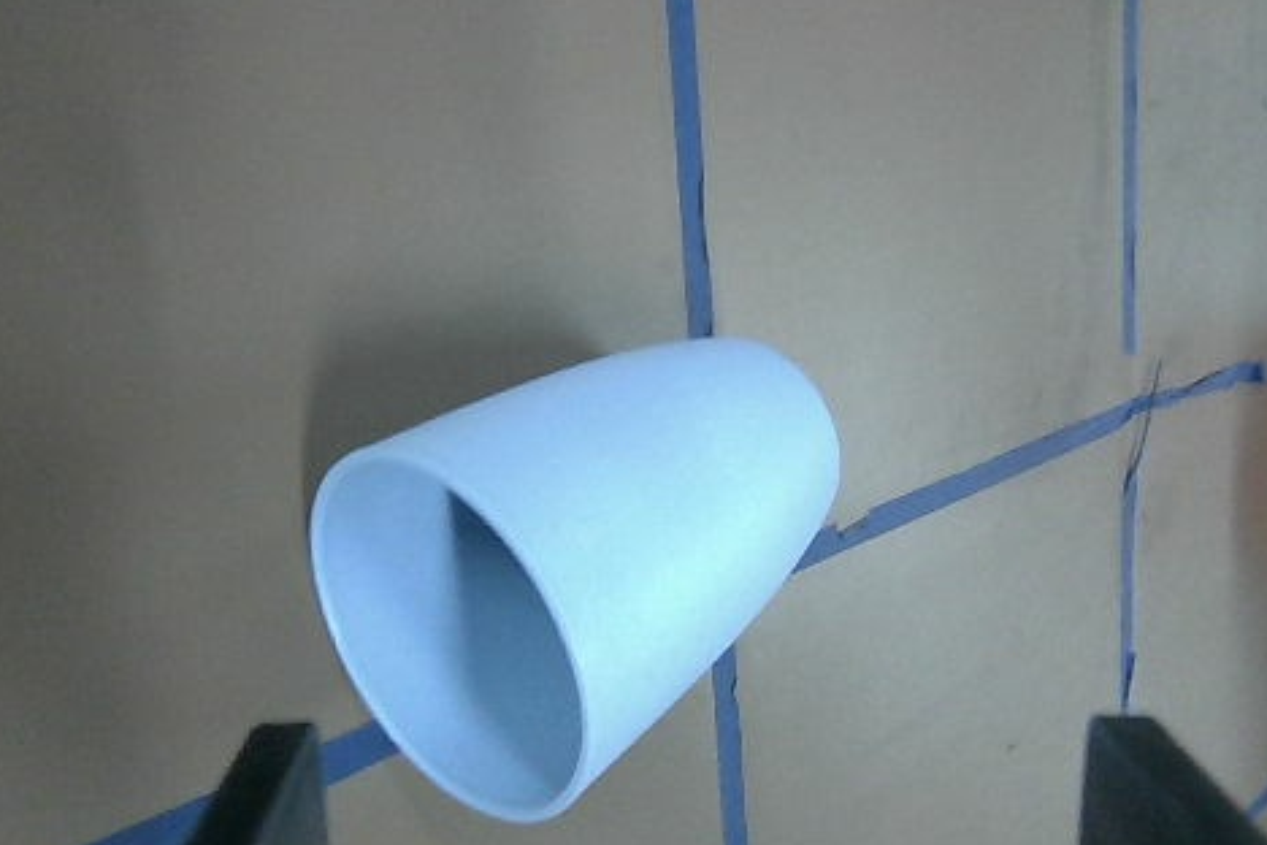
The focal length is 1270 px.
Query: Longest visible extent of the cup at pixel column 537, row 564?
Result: Maybe 118 millimetres.
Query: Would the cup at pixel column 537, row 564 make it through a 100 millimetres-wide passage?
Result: Yes
